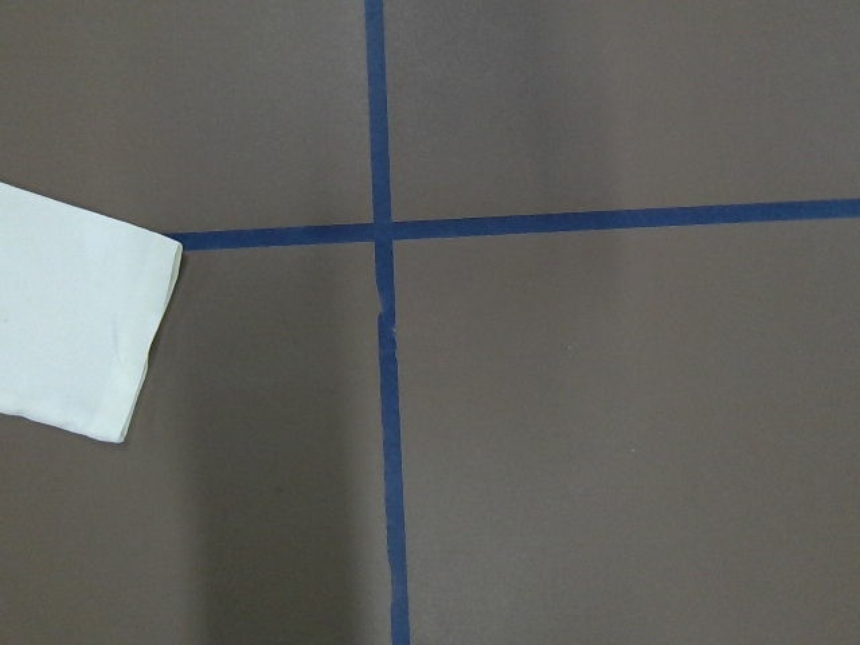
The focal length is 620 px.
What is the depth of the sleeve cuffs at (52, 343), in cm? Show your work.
Physical size ≈ 12.0 cm
Endpoints: (28, 419), (94, 213)
Size in pixels = √((94 − 28)² + (419 − 213)²) = 216 px
Distance = focal length × physical size ÷ size in pixels = 620 × 12.0 ÷ 216 = 34.4 cm
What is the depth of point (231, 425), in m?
0.34
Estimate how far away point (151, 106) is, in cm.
34.4
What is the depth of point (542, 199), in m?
0.34
